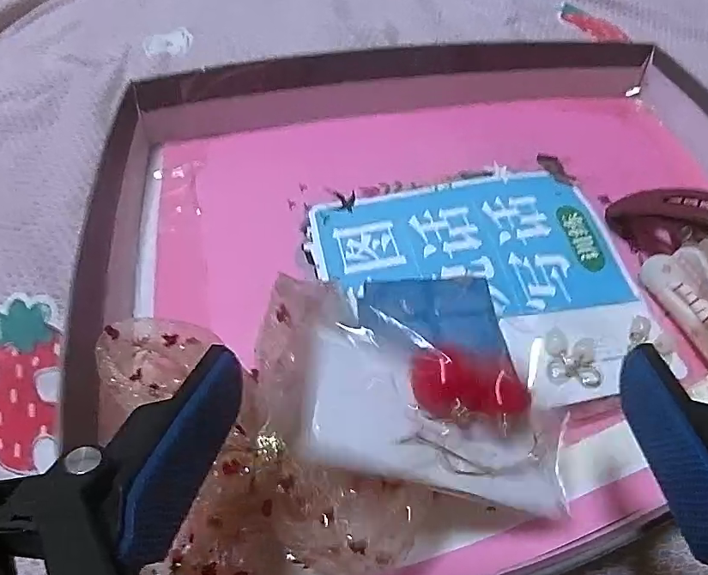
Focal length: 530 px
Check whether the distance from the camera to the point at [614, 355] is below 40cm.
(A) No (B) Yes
(B) Yes

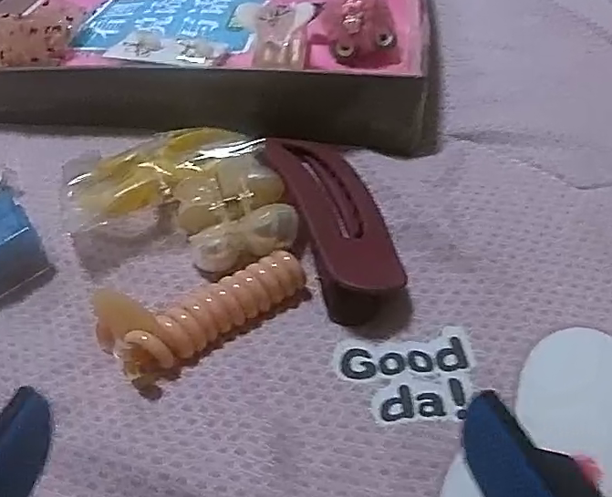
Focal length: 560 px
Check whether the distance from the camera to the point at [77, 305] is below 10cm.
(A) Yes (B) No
(B) No

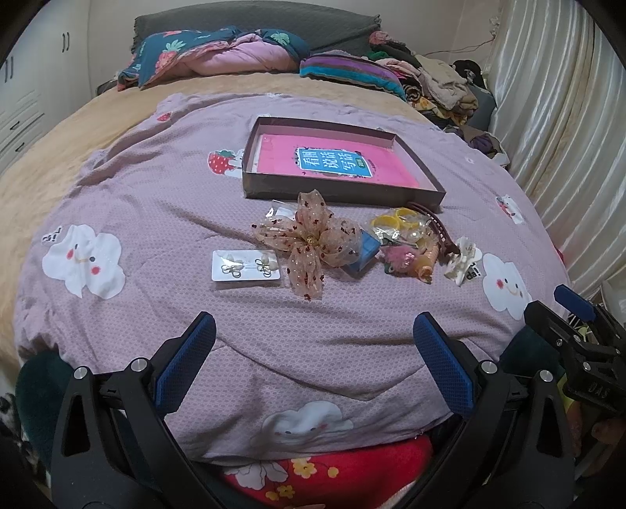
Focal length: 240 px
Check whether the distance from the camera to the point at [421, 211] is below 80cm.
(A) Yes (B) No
(A) Yes

